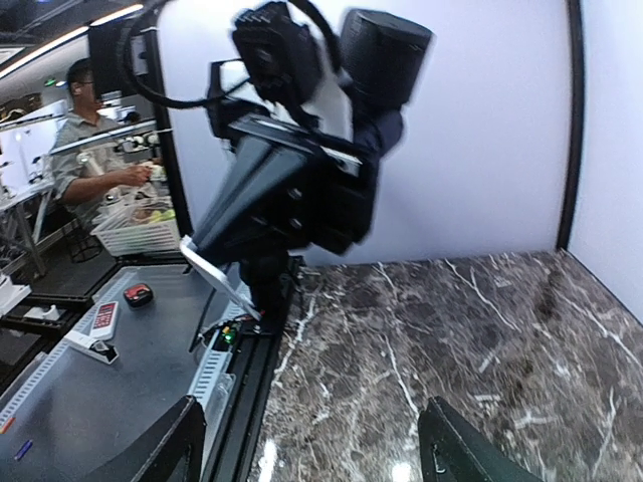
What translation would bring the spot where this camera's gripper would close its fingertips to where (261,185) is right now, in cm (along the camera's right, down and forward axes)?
(-2.7, -8.2, 8.4)

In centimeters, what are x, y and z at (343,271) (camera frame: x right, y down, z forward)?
(7.1, 6.8, 78.4)

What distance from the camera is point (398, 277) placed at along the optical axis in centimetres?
73.2

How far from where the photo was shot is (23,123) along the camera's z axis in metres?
2.665

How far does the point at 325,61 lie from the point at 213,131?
40.9cm

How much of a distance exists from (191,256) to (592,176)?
0.897 metres

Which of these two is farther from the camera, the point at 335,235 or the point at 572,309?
the point at 572,309

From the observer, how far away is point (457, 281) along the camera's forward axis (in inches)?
27.04

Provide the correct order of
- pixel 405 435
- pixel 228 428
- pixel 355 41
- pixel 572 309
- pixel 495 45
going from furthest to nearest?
1. pixel 495 45
2. pixel 572 309
3. pixel 228 428
4. pixel 405 435
5. pixel 355 41

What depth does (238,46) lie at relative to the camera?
15.4cm

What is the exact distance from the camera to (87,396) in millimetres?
462

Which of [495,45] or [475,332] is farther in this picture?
[495,45]

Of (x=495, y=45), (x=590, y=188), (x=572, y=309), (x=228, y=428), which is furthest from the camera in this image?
(x=590, y=188)

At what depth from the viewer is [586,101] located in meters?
0.611

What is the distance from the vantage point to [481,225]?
787mm

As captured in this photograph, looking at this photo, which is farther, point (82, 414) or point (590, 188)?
point (590, 188)

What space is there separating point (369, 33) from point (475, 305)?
22.03 inches

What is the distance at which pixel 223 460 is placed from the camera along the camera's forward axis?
36.9 cm

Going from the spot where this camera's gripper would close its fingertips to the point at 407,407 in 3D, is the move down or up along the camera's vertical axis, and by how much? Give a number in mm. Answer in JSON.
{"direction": "down", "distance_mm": 175}

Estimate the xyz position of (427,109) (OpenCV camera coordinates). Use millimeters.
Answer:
(255, -291, 694)

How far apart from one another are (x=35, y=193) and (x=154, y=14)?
3.199 metres

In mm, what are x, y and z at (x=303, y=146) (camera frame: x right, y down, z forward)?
(-4, -54, 189)

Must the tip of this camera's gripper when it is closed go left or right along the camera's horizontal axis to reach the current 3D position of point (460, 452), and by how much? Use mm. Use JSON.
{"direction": "right", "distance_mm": 34}

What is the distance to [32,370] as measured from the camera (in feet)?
1.670

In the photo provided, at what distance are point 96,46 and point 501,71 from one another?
3.315 feet

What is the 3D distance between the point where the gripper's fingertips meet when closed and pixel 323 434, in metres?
0.367

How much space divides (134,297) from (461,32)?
3.090ft
